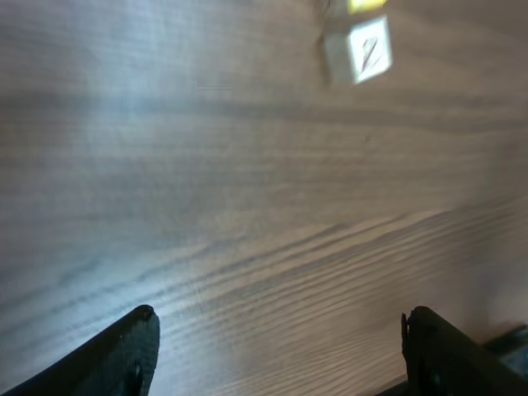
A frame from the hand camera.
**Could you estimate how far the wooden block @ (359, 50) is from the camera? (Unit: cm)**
It's roughly 21.8cm from the lens.

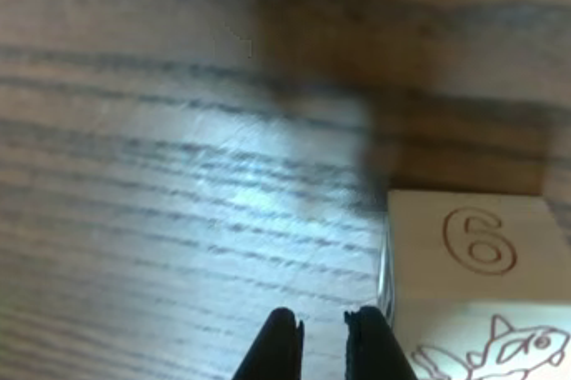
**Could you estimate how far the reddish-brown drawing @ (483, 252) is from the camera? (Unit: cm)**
It's roughly 9.2cm from the lens.

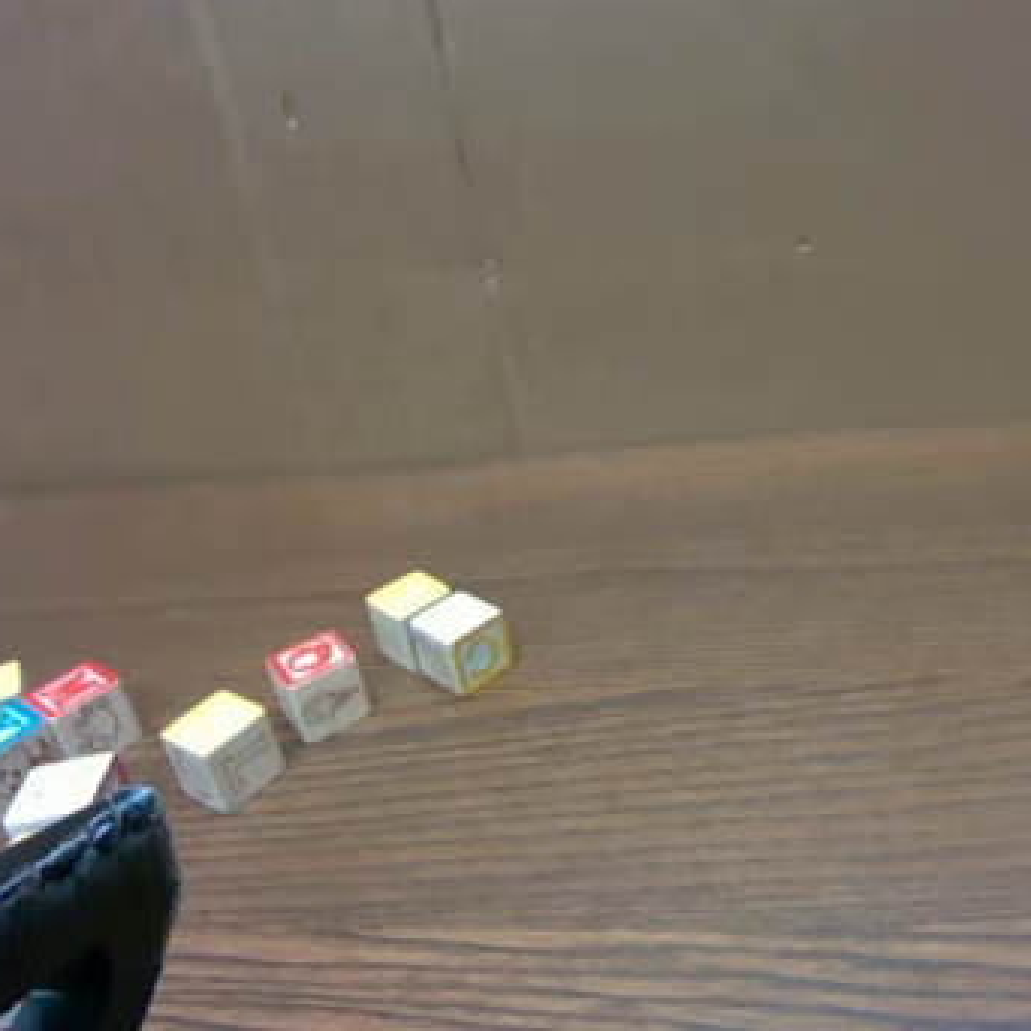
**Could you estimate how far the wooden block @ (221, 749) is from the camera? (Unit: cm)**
It's roughly 36.7cm from the lens.

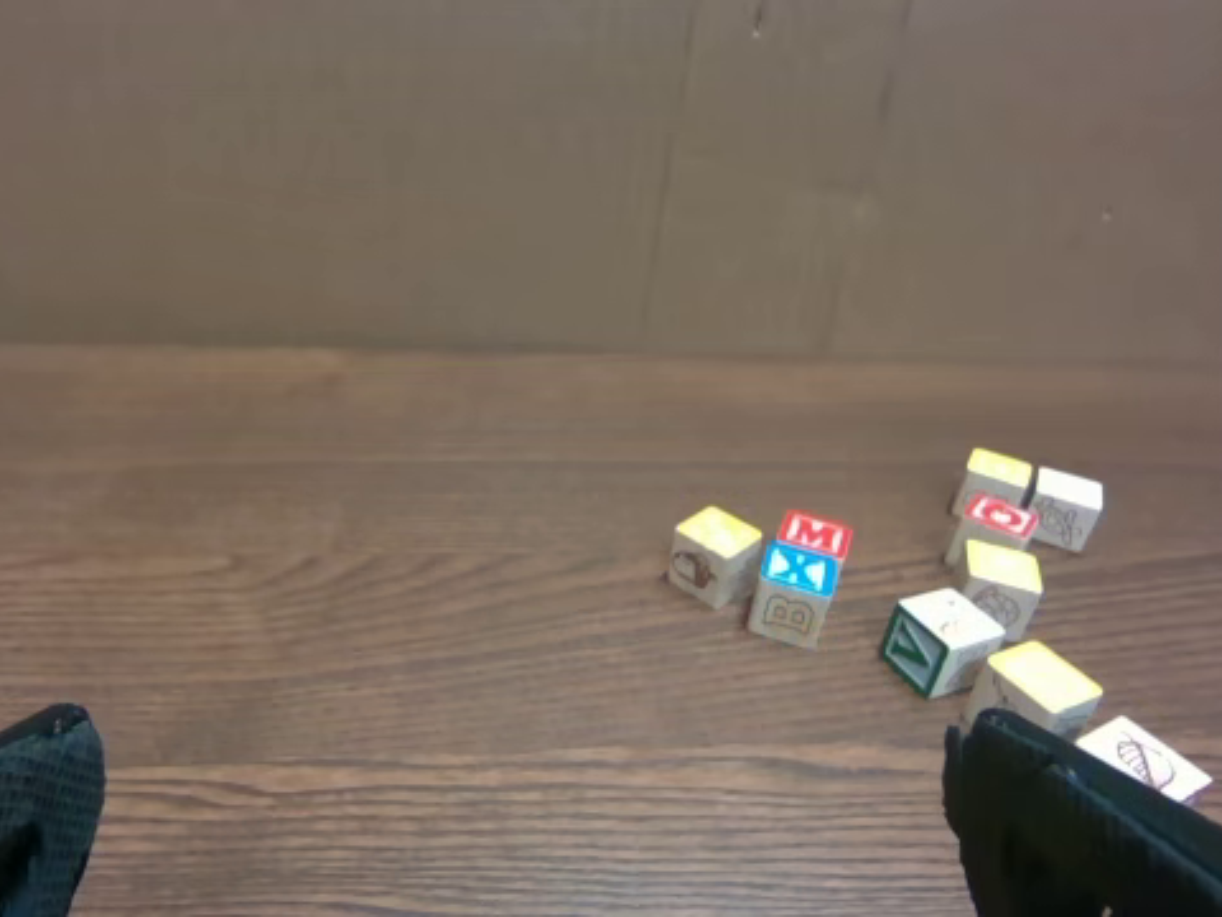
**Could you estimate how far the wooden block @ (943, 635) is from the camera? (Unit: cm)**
It's roughly 32.5cm from the lens.

